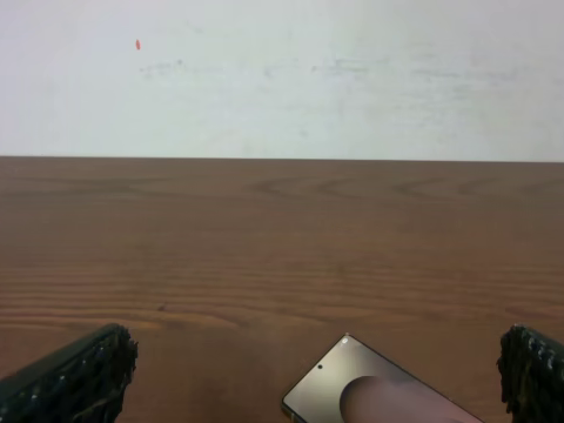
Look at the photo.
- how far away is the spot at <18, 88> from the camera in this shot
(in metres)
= 0.567
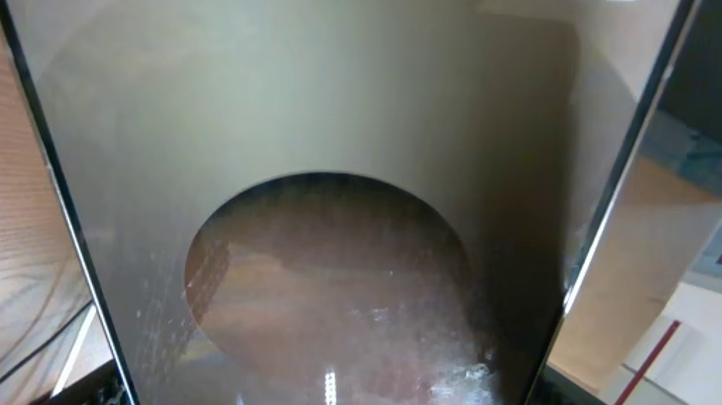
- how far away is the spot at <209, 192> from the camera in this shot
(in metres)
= 0.069
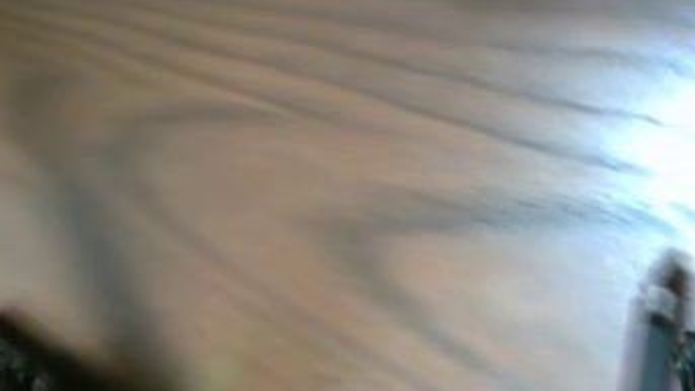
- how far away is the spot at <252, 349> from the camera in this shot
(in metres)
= 0.252
